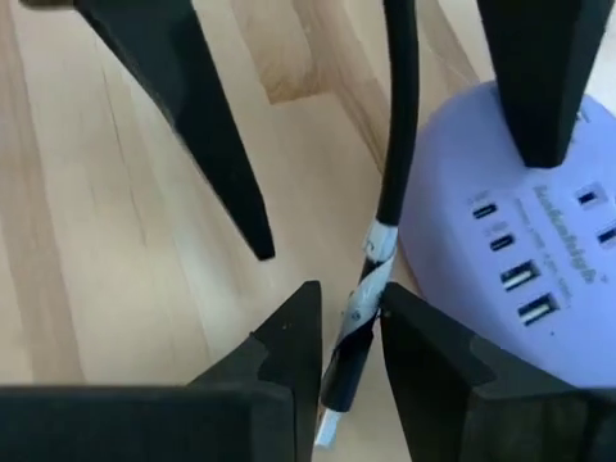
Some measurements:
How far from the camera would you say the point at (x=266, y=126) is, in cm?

14.8 centimetres

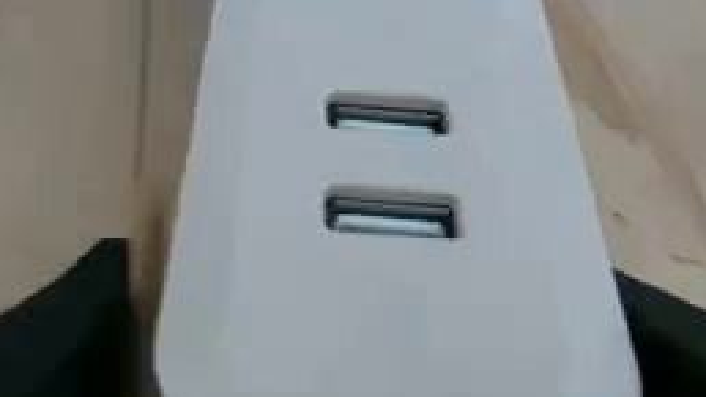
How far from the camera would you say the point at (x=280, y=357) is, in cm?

7.4 centimetres

